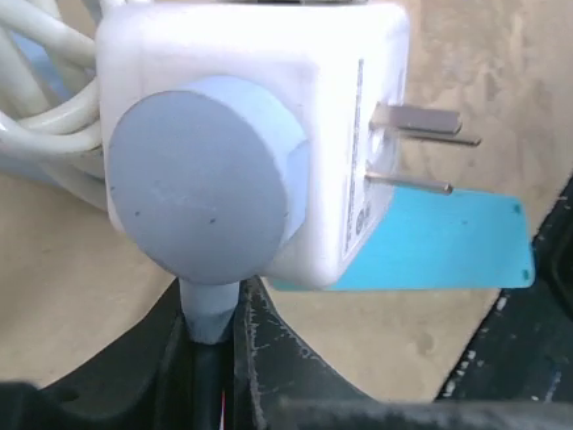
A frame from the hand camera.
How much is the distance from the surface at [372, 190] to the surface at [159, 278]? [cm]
12.6 cm

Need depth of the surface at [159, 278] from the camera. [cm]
21.7 cm

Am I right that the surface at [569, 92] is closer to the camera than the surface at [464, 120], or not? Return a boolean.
False

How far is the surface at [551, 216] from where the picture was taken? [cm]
39.7 cm

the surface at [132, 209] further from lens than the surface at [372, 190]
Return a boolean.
False

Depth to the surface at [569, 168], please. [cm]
42.7 cm

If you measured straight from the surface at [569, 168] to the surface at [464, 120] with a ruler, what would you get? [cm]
12.2 cm

